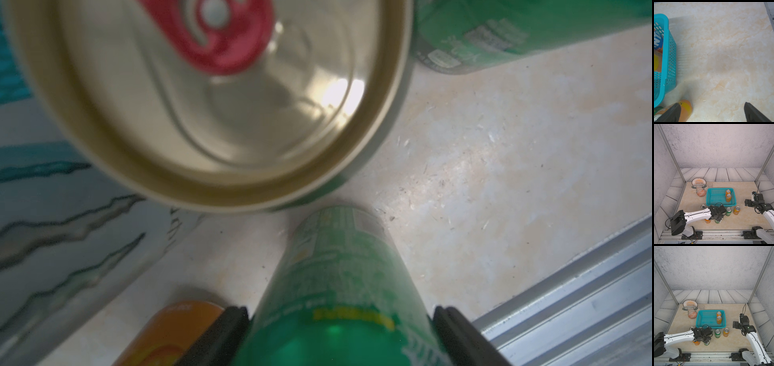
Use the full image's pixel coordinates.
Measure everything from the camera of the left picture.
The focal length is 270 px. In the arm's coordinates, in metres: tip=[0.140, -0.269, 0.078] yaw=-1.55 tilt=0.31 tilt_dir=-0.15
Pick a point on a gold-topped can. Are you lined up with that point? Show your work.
Gold-topped can: at (206, 54)
Where the gripper would land: (326, 231)
Gap right in the picture ≈ -0.019 m
Gap up in the picture ≈ 0.072 m
Picture right, in the arm's axes = (cos(yaw), sin(yaw)) = (cos(-1.55), sin(-1.55)) = (0.021, -1.000)
Picture up, in the arm's axes = (-sin(yaw), cos(yaw)) = (1.000, 0.021)
Move = gap right * picture right + gap up * picture up = -0.019 * (0.021, -1.000) + 0.072 * (1.000, 0.021) = (0.072, 0.021) m
Goal = tip + move = (0.140, -0.269) + (0.072, 0.021) = (0.212, -0.248) m
Distance to move = sqrt(0.072^2 + 0.021^2) = 0.075 m
Lined up (within 0.02 m)? 0.075 >= 0.02, so no
